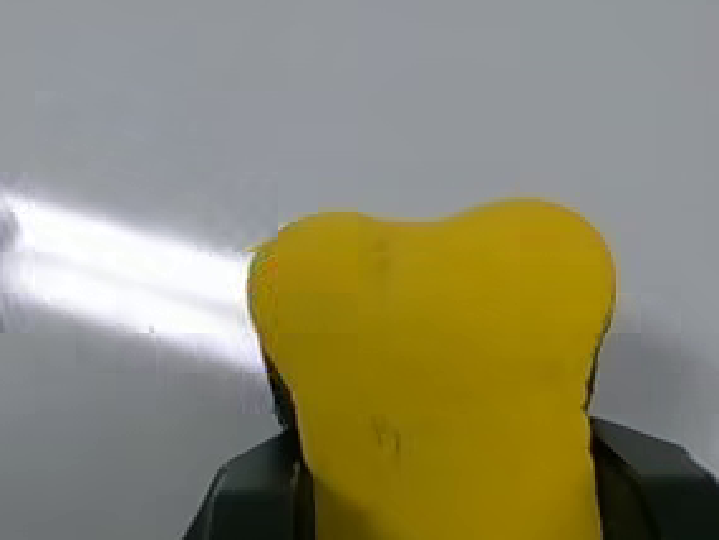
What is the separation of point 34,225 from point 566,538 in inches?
3.93

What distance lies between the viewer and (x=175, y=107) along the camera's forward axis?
15.1 cm

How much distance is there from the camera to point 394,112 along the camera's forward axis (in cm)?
14.5

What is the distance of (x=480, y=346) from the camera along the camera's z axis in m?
0.091

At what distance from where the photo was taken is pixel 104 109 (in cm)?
15.3

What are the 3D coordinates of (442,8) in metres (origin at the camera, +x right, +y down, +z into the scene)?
(0.012, -0.037, 0.148)

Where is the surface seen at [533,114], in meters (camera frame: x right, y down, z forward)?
(0.024, -0.021, 0.141)

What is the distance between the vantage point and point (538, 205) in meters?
0.099

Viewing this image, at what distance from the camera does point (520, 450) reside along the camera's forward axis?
3.39 inches

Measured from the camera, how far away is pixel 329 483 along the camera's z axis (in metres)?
0.086

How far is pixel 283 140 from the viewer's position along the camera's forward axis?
0.147m

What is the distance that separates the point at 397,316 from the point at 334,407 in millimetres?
11

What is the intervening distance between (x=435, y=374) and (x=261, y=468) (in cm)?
1.8

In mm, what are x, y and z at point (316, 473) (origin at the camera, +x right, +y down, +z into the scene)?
(-4, 18, 86)

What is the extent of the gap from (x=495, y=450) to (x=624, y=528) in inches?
0.50

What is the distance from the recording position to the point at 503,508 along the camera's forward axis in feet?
0.275
